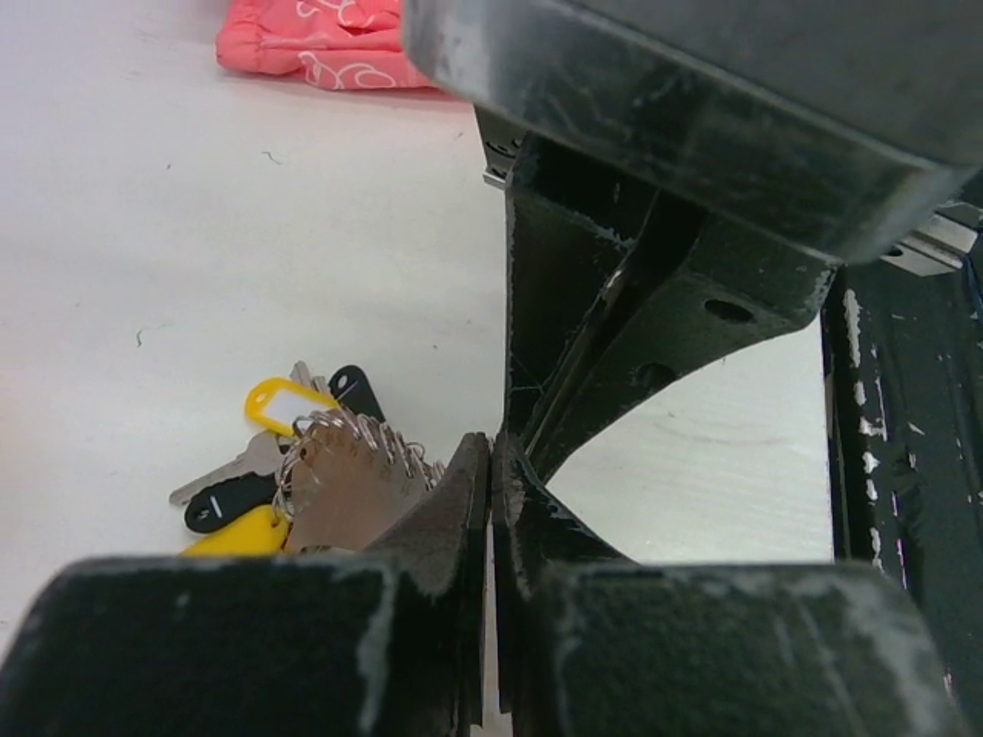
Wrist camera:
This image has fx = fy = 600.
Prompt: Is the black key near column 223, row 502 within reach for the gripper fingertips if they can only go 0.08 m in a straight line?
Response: no

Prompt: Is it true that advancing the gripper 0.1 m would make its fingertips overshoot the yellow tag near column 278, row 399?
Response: yes

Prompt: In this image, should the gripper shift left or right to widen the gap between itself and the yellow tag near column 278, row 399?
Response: right

